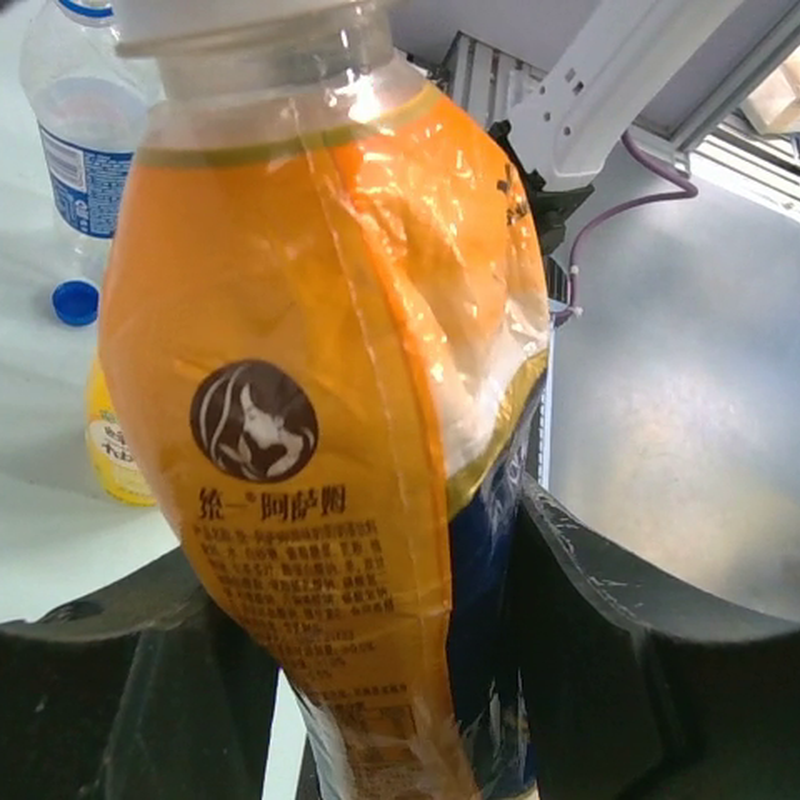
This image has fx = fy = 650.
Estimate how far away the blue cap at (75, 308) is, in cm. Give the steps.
Physical size ≈ 3.3 cm
Edges: (75, 280), (75, 325)
Apparent size = 325 − 280 = 45 px
Depth = focal length × physical size ÷ apparent size = 650 × 3.3 ÷ 45 = 47.7 cm
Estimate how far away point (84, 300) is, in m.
0.45
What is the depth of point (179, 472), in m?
0.08
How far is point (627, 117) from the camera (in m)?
0.42
